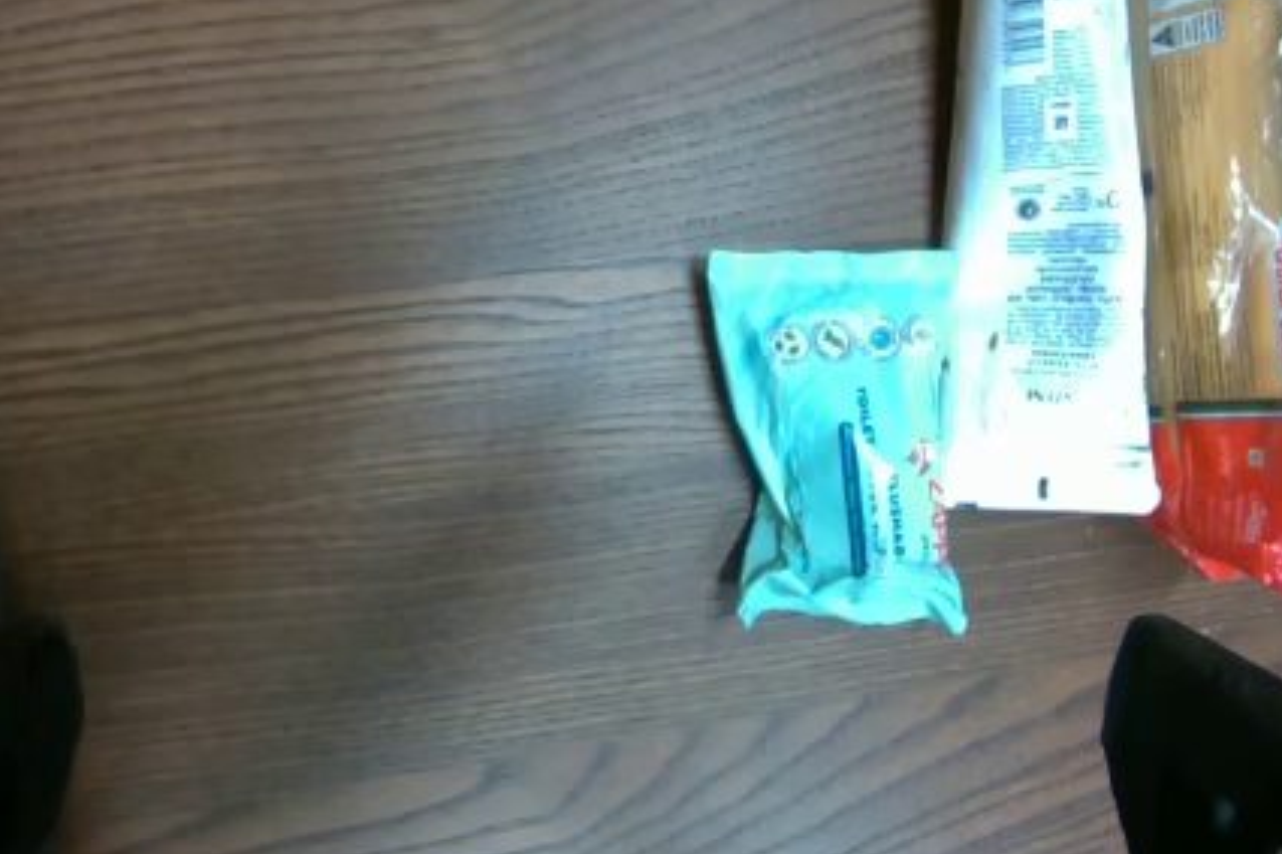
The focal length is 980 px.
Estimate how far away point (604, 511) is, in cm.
33.7
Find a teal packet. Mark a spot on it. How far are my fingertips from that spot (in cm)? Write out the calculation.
Where the fingertips would meet: pixel (567, 669), depth ≈ 9.5 cm
Teal packet: pixel (831, 318), depth ≈ 32.6 cm
Ahead = object depth - fingertip depth = 32.6 - 9.5 = 23.1 cm
Right of the fingertips ≈ 8.5 cm
Down from the fingertips ≈ -3.5 cm
Straight-line distance = sqrt(ahead^2 + right^2 + down^2) = sqrt(23.1^2 + 8.5^2 + (-3.5)^2) = 24.9 cm
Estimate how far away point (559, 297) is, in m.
0.338
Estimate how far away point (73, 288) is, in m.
0.320
